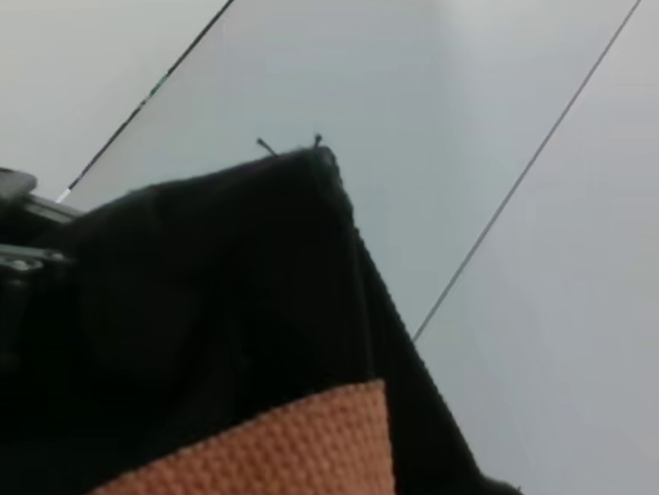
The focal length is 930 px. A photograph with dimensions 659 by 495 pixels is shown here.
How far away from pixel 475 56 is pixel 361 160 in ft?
0.448

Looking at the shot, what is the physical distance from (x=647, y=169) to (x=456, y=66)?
20.5 centimetres

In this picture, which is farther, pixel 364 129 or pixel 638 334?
pixel 364 129

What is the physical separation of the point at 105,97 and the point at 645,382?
55.3cm

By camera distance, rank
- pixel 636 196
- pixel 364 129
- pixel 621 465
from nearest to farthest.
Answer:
1. pixel 621 465
2. pixel 636 196
3. pixel 364 129

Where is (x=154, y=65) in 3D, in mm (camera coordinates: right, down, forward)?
(-174, -180, 927)

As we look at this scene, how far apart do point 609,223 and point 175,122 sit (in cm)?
43.4

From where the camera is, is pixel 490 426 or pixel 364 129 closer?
pixel 490 426

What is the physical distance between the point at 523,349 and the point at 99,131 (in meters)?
0.469

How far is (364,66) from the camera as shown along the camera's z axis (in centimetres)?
86.9

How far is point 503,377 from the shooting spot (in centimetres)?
63.2

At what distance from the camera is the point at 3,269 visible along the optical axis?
140mm

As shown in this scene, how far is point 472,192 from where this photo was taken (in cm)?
73.6

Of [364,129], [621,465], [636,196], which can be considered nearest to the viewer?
[621,465]

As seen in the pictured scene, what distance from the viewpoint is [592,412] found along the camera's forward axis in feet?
1.957

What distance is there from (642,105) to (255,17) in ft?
1.359

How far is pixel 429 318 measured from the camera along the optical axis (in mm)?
679

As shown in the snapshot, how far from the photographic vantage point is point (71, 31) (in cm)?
83.9

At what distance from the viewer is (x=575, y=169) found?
71.6 centimetres

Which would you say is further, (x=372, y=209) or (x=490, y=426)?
(x=372, y=209)

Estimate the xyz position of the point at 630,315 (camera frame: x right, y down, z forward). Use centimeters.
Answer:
(19.8, 4.6, 62.8)

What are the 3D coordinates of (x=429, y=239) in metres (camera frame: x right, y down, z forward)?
(0.077, -0.006, 0.723)

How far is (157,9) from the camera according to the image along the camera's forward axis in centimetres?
91.4
